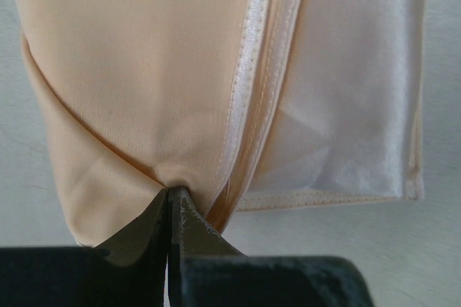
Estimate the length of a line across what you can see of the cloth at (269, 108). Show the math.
Actual size ≈ 16.1 cm
Endpoints: (40, 108), (419, 108)
Size in pixels = 419 - 40 = 379 px
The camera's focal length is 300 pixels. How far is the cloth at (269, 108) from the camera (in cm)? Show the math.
Distance = focal length × actual size / size in pixels = 300 × 16.1 / 379 = 12.7 cm
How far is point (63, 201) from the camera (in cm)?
16.0
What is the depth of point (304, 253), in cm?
15.0
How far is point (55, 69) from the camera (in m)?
0.135
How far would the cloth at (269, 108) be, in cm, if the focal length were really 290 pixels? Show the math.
Distance = focal length × actual size / size in pixels = 290 × 16.1 / 379 = 12.3 cm
